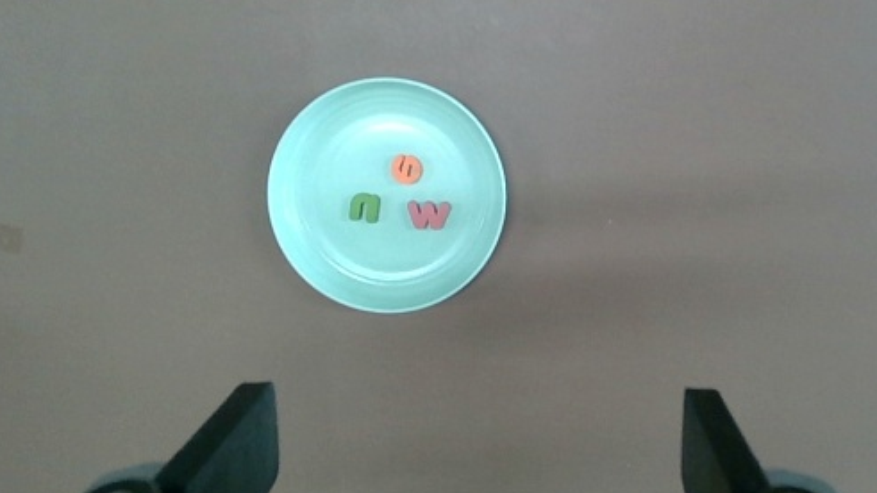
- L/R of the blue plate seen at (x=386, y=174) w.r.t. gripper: Left
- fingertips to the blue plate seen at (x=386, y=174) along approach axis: 43 centimeters
